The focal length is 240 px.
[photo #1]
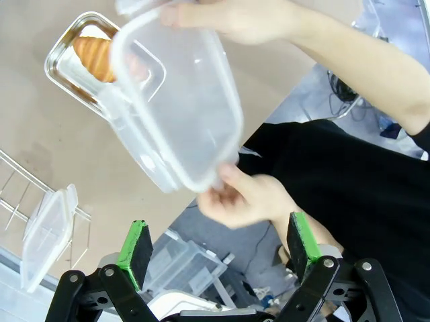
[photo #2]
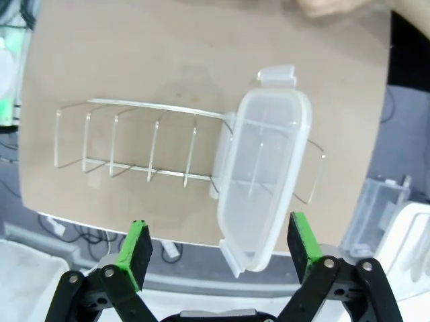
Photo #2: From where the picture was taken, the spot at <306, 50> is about 31.6 centimetres away.
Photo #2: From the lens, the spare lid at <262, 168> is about 23.7 centimetres away.
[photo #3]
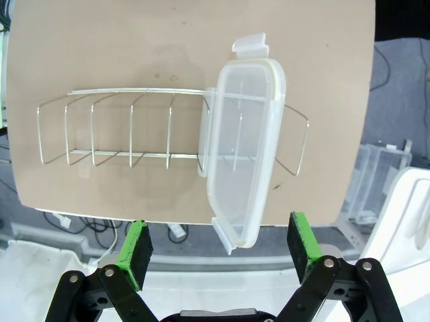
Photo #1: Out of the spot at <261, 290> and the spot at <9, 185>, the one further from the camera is the spot at <261, 290>.
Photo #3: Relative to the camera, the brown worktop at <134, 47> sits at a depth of 28.7 centimetres.
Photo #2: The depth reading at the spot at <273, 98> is 22.8 centimetres.
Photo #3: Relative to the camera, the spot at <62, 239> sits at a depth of 134.4 centimetres.
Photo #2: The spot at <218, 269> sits 145.5 centimetres from the camera.
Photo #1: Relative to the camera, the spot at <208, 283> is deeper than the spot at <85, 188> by 143.5 centimetres.
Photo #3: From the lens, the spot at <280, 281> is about 162.7 centimetres away.
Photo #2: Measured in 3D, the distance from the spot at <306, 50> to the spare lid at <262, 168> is 21.0 centimetres.
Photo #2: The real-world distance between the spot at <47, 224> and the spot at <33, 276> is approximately 36.8 centimetres.
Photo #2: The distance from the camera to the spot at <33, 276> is 102.4 centimetres.
